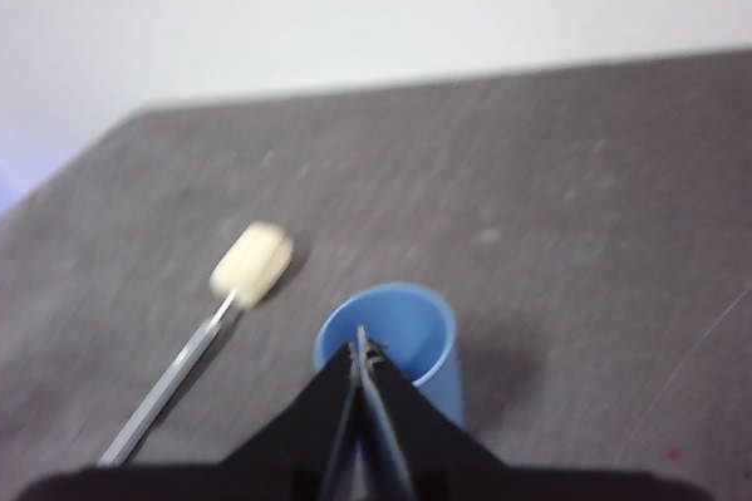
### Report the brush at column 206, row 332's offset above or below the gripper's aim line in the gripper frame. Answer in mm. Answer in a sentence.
The up/down offset of the brush at column 206, row 332 from the tool axis, in the end effector's frame, is 192 mm down.

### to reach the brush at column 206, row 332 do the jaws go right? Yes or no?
No

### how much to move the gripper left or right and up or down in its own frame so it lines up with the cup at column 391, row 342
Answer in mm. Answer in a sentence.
To center the cup at column 391, row 342 on the tool axis, the gripper moves 21 mm to the right and 126 mm down.

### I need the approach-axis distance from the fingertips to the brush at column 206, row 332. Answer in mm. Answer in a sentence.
The fingertips would draw level with the brush at column 206, row 332 after a forward move of 349 mm.

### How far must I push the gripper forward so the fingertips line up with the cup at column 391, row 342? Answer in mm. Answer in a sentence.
In the gripper's forward direction, the gap from the tips to the cup at column 391, row 342 measures 218 mm.

